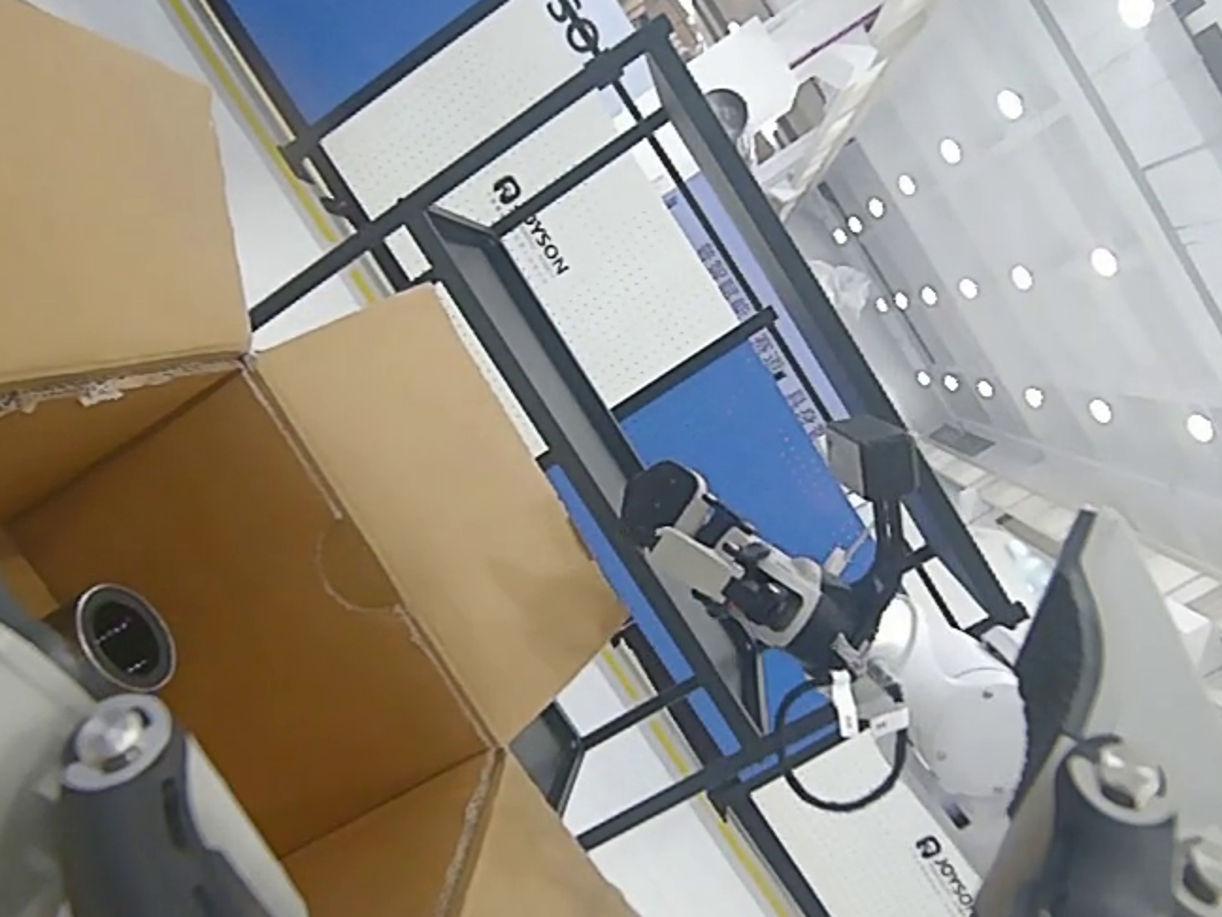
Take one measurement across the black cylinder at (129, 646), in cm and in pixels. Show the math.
Physical span: about 5.4 cm
Endpoints: (79, 596), (167, 684)
Span in the image = sqrt((167 - 79)^2 + (684 - 596)^2) = 124 px
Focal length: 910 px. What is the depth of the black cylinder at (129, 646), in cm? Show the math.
Depth = focal length * physical span / span in the image = 910 * 5.4 / 124 = 39.6 cm
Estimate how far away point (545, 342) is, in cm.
135.6
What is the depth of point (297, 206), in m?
2.89
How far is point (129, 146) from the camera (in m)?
0.33
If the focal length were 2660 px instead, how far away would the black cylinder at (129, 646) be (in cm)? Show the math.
Depth = focal length * physical span / span in the image = 2660 * 5.4 / 124 = 115.8 cm
